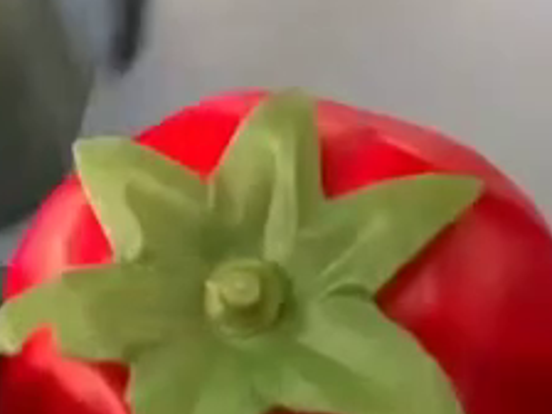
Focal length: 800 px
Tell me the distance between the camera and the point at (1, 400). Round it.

8 cm

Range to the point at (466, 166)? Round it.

8 cm

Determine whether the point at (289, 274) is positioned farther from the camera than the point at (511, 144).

No

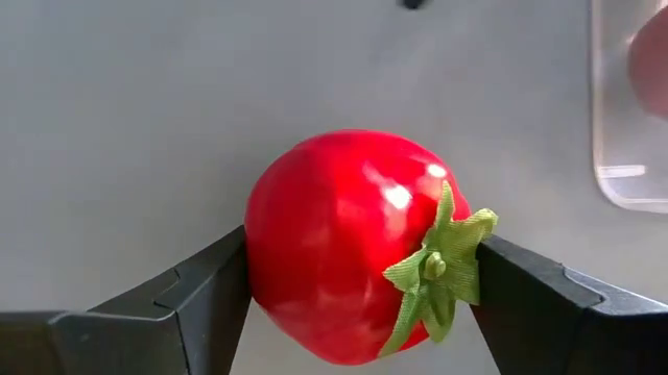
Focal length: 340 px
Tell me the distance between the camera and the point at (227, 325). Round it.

8 cm

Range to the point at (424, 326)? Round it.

9 cm

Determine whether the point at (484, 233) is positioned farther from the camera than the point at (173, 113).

No

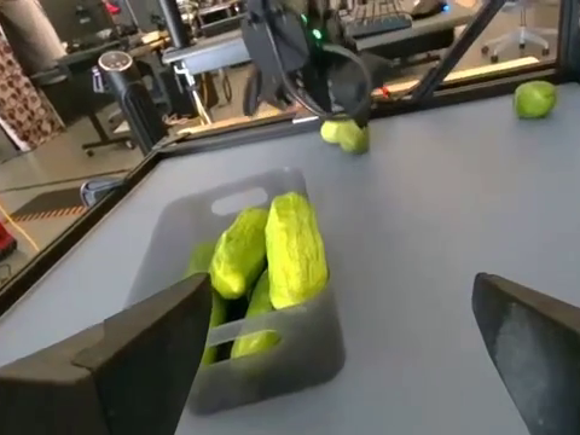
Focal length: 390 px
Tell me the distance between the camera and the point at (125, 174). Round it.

72 cm

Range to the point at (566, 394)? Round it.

7 cm

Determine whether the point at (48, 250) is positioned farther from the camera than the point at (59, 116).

No

